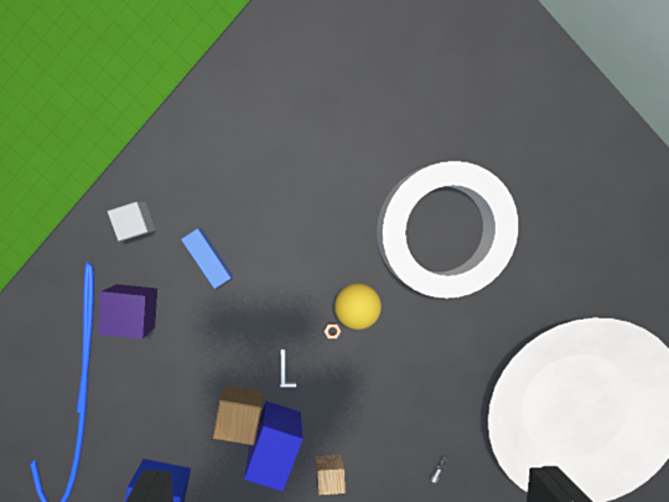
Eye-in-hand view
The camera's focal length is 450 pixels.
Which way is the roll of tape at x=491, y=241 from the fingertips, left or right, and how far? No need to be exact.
right: 0.16 m

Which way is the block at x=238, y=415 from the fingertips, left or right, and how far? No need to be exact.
left: 0.06 m

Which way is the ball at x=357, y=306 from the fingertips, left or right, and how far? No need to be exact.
right: 0.04 m

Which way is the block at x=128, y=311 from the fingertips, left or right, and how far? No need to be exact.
left: 0.15 m

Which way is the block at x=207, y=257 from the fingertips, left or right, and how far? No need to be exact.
left: 0.08 m

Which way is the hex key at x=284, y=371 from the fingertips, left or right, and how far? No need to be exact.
left: 0.02 m

